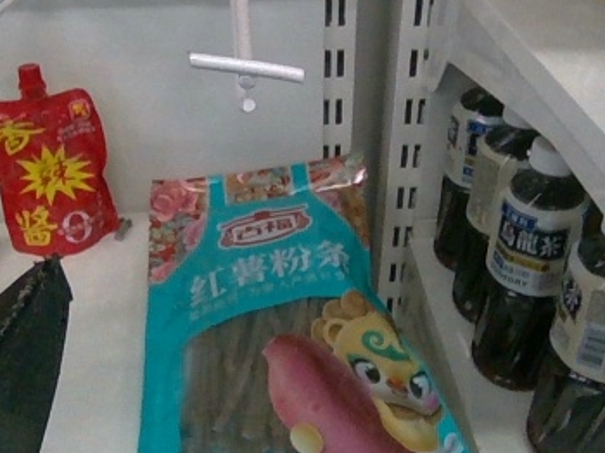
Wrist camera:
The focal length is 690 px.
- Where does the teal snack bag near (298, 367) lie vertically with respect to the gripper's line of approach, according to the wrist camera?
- Around 277 mm down, I think.
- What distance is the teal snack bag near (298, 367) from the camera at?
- The depth is 434 mm.
